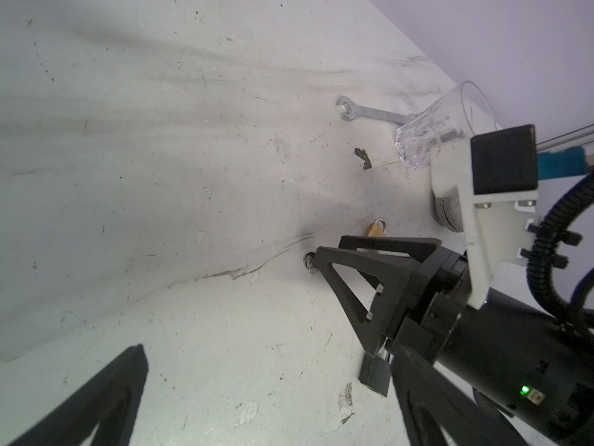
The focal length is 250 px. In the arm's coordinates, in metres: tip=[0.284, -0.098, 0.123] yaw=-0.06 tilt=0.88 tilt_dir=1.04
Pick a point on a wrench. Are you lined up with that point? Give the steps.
Wrench: at (356, 110)
Where the gripper would land if lowered vertically: (199, 333)
Offset right in the picture: about 0.178 m
Offset up in the picture: about 0.239 m
Picture right, in the arm's axes = (cos(yaw), sin(yaw)) = (cos(-0.06), sin(-0.06)) = (0.998, -0.060)
Picture up, in the arm's axes = (-sin(yaw), cos(yaw)) = (0.060, 0.998)
Move = offset right * picture right + offset up * picture up = 0.178 * (0.998, -0.060) + 0.239 * (0.060, 0.998) = (0.192, 0.228) m
New position = tip + move = (0.284, -0.098) + (0.192, 0.228) = (0.476, 0.130) m
Length of the move = sqrt(0.192^2 + 0.228^2) = 0.298 m
Lined up (within 0.02 m)? 0.298 >= 0.02, so no
